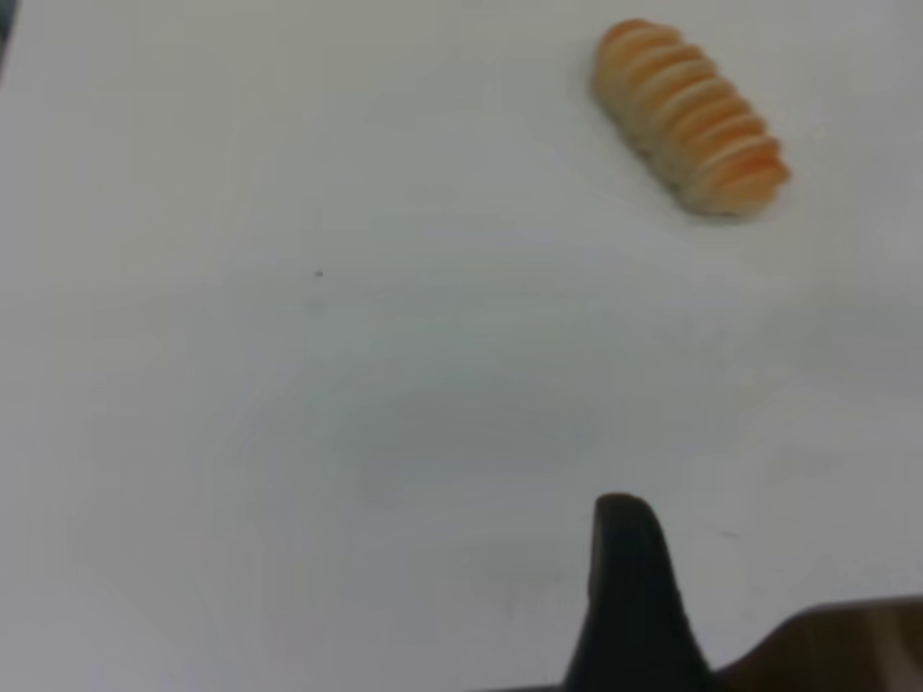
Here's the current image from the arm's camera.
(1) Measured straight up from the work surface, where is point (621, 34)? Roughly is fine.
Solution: approximately 3 cm
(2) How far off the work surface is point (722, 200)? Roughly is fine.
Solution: approximately 3 cm
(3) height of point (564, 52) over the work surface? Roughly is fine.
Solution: approximately 0 cm
